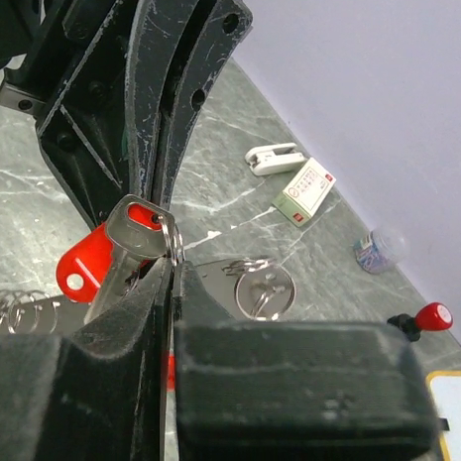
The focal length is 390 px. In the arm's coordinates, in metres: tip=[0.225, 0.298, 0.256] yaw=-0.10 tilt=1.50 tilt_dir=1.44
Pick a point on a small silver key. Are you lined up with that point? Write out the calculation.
Small silver key: at (137, 243)
Going straight down, the gripper lands at: (72, 391)
Gap right in the picture ~ -0.018 m (as if seen from straight overhead; perspective puts the point's pixel right of the landing spot)
Gap up in the picture ~ 0.006 m
Picture right, in the arm's axes = (cos(yaw), sin(yaw)) = (cos(-0.10), sin(-0.10)) = (0.995, -0.100)
Picture up, in the arm's axes = (-sin(yaw), cos(yaw)) = (0.100, 0.995)
Move = gap right * picture right + gap up * picture up = -0.018 * (0.995, -0.100) + 0.006 * (0.100, 0.995) = (-0.017, 0.008) m
New position = tip + move = (0.225, 0.298) + (-0.017, 0.008) = (0.208, 0.306) m
Length of the move = sqrt((-0.017)**2 + 0.008**2) = 0.019 m
Lined up (within 0.02 m)? 0.019 < 0.02, so yes
